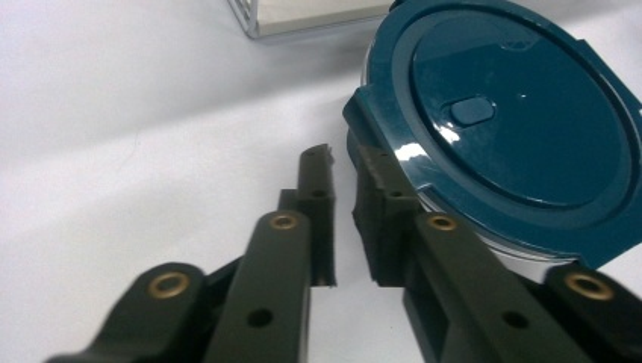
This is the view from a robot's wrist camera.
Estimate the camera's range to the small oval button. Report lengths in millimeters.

143

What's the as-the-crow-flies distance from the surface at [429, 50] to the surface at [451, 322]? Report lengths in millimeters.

133

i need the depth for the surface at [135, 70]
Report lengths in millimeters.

190

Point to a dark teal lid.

[523, 114]

